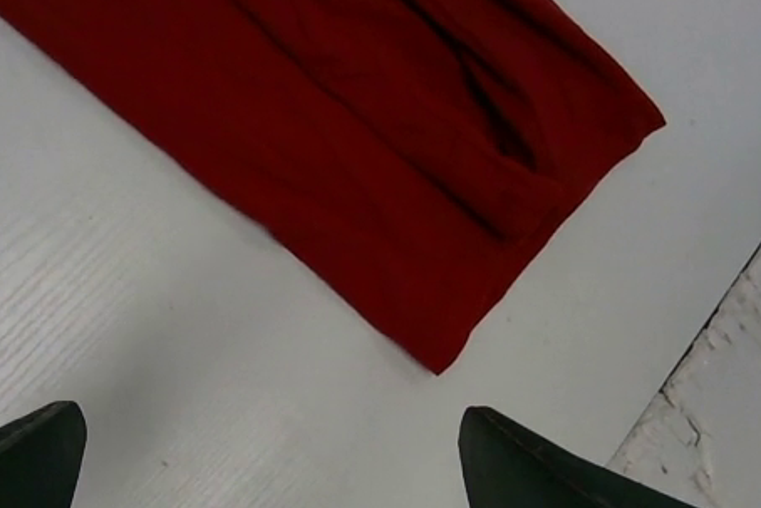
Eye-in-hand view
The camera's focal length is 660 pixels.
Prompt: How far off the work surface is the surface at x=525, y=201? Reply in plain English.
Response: The surface at x=525, y=201 is 3.8 cm above the work surface.

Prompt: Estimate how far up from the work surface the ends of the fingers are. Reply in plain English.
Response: The fingertips are 15.9 cm off the work surface.

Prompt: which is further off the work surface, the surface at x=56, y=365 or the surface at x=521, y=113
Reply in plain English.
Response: The one that's higher is the surface at x=521, y=113.

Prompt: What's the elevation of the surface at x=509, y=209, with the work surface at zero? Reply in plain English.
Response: The surface at x=509, y=209 is 3.1 cm above the work surface.

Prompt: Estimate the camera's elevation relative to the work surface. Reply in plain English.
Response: The lens's height over the work surface is 30.3 cm.

